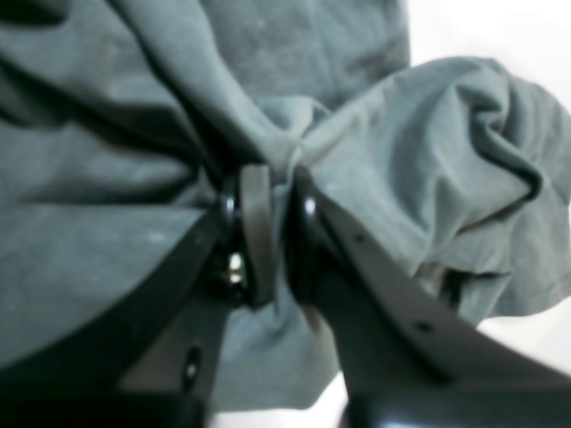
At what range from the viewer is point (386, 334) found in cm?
5.8

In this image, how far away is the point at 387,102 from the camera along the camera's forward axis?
0.147 meters

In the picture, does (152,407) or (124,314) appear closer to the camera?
(152,407)

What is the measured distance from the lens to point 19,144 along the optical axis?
0.114 metres

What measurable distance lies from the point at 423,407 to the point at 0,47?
0.499 ft

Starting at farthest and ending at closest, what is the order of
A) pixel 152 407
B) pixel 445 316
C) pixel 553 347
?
pixel 553 347
pixel 445 316
pixel 152 407

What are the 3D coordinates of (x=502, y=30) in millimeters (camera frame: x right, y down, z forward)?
(135, -114, 203)

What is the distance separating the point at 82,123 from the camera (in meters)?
0.118

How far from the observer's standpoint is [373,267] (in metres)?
0.071

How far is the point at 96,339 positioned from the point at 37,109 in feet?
0.337

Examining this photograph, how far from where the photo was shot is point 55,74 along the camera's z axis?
4.21 inches

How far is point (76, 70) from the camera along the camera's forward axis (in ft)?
0.353

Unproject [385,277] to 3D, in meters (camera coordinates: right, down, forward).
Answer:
(0.021, 0.013, 0.068)

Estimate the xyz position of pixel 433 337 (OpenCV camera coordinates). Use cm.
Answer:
(2.4, 2.0, 5.3)

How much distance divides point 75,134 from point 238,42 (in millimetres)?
74

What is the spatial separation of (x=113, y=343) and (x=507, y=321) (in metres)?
0.288

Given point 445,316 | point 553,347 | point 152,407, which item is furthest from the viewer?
point 553,347

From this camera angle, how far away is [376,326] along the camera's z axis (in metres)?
0.062

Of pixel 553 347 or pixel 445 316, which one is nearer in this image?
pixel 445 316

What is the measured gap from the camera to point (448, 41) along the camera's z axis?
19.0cm

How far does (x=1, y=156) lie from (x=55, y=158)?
0.059 ft

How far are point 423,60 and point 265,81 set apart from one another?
101mm

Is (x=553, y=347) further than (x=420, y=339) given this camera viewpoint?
Yes
